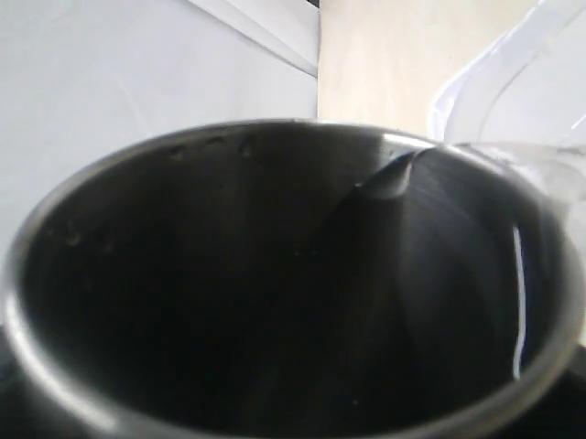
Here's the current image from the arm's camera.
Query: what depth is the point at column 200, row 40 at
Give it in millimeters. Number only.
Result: 663
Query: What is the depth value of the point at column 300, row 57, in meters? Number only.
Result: 0.750
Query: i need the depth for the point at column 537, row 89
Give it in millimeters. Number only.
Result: 322
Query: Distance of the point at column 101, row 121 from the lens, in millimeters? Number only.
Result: 511
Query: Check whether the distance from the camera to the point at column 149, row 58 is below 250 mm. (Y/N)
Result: N
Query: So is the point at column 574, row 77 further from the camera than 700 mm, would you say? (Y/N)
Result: N
